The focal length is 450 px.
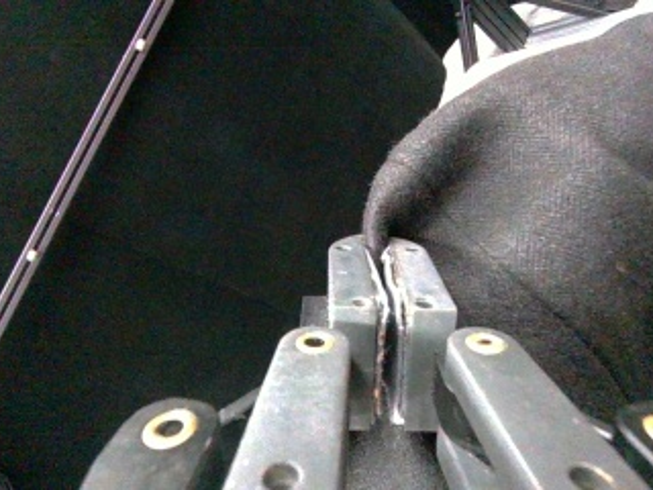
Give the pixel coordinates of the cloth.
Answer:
(596, 184)

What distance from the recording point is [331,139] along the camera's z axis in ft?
4.450

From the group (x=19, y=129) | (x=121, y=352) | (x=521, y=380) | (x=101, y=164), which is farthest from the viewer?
(x=121, y=352)

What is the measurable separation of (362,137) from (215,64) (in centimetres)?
49.3

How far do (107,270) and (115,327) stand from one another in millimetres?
157

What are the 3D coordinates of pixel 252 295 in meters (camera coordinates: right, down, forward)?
(-0.221, 0.150, 1.332)

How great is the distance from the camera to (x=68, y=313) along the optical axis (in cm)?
110.7

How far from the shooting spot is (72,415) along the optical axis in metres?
1.166

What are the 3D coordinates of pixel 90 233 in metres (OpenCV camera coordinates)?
(-0.577, -0.027, 1.094)

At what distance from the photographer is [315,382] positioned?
6.5 cm

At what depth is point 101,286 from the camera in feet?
3.710

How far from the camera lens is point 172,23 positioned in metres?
1.083

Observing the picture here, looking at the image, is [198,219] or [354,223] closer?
[198,219]

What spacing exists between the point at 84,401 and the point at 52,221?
491 millimetres

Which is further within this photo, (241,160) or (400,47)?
(400,47)

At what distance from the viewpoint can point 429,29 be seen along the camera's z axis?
63.71 inches

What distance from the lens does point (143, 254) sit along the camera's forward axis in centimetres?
116.4

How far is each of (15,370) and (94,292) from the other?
25.4cm
